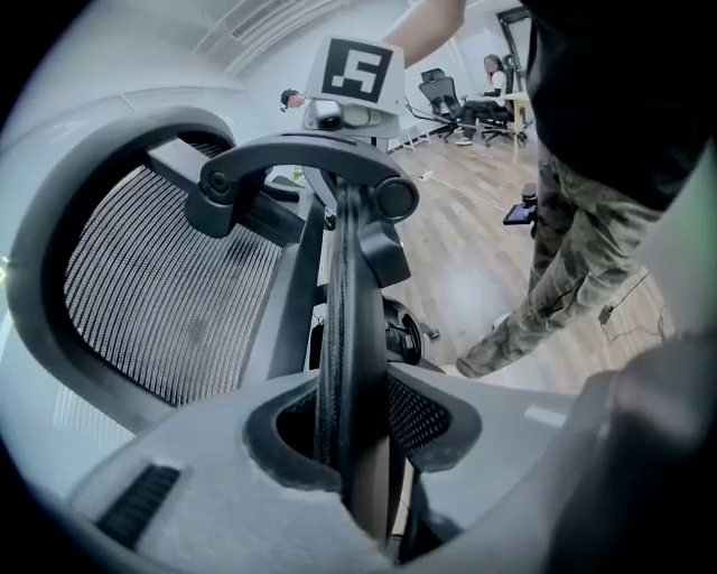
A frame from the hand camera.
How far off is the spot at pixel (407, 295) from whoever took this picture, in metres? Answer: 1.152
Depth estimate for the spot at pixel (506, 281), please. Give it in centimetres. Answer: 85.0
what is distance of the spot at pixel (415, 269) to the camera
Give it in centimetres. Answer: 122.6
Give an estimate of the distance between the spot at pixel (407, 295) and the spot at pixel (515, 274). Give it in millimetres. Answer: 738
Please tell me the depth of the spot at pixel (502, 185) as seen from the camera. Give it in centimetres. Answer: 116.2
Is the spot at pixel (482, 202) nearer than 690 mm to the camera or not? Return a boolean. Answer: False
